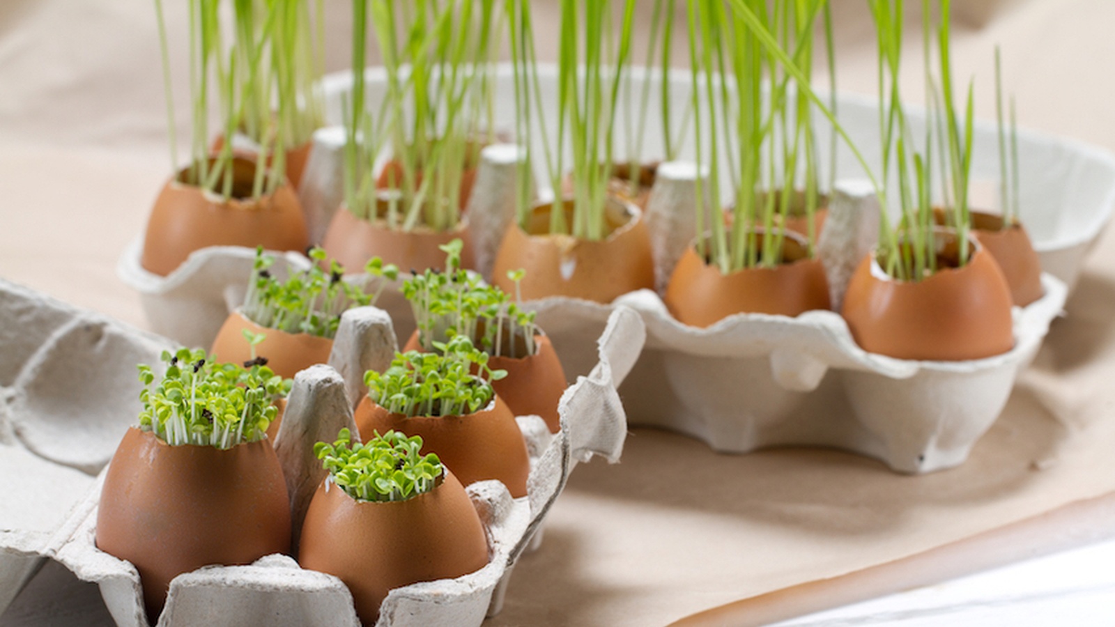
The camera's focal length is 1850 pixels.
Query: Pick the farther one: the green sprout at x=1006, y=153 or the egg carton at x=815, y=345.
[a] the green sprout
[b] the egg carton
Result: a
